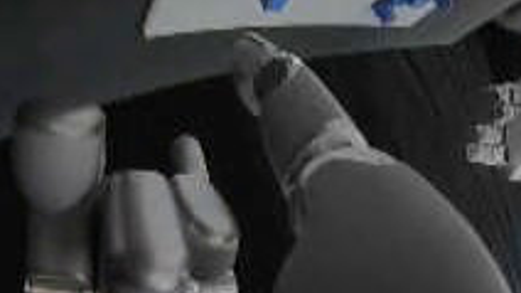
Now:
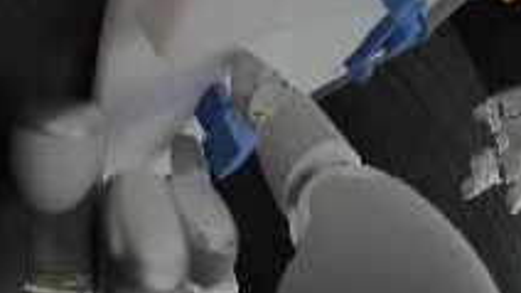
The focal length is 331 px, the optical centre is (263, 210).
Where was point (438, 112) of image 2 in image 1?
[457, 129]
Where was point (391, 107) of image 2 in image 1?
[412, 110]
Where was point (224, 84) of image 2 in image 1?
out of view
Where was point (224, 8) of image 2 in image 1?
out of view
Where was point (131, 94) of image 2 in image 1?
out of view
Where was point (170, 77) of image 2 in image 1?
out of view
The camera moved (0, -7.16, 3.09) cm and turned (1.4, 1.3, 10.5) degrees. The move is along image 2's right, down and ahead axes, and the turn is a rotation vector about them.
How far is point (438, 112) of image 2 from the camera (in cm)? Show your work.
Match in image 1: (457, 129)
Lens distortion: too large to triangulate
Depth by eye: about 151.8 cm
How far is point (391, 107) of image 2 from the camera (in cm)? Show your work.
Match in image 1: (412, 110)
Lens distortion: too large to triangulate
Depth by eye: about 128.9 cm
